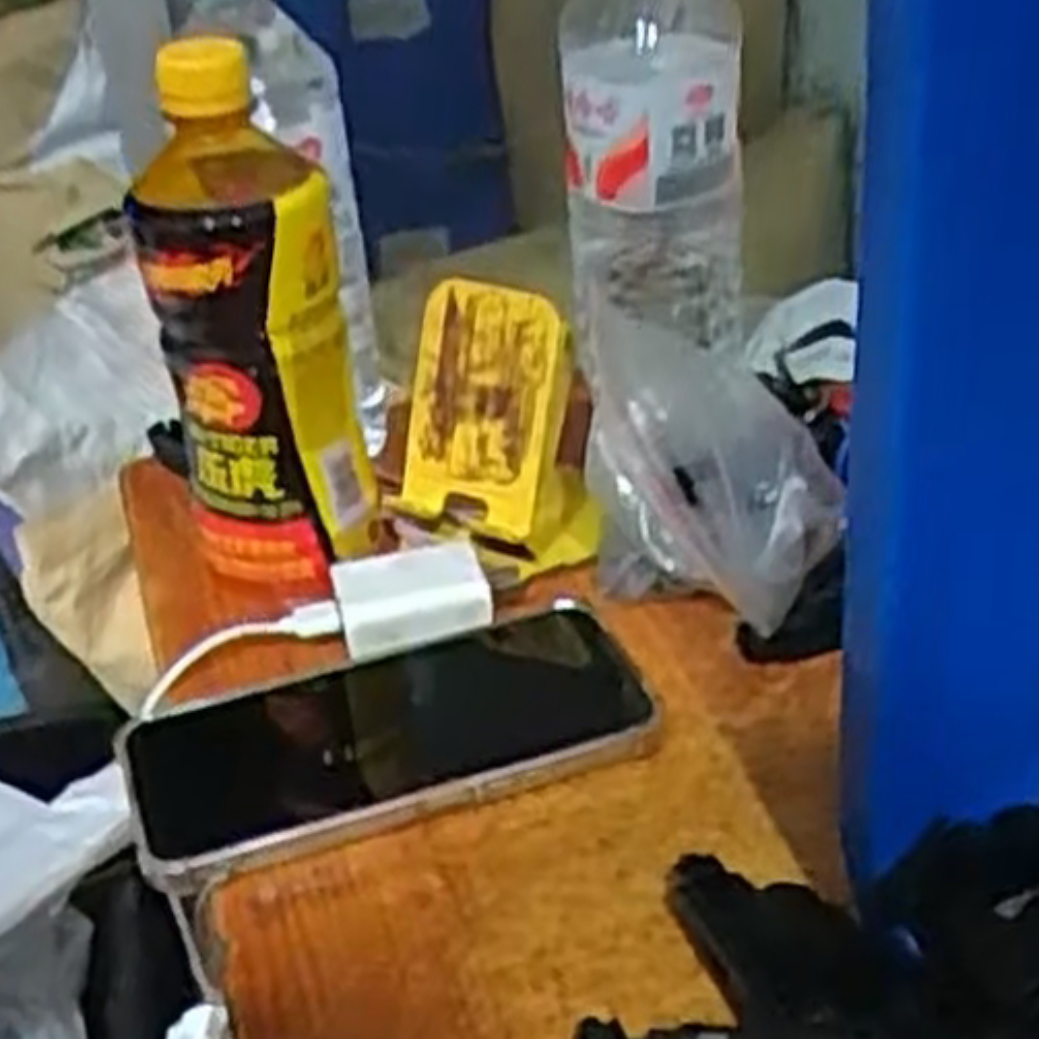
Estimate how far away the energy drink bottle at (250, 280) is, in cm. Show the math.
Edges: (194, 33), (305, 592)
True span: about 20.5 cm
Span in pixels = sqrt((305 - 194)^2 + (592 - 33)^2) = 570 px
Focal length: about 1610 px
Distance = focal length * true span / span in pixels = 1610 * 20.5 / 570 = 57.9 cm
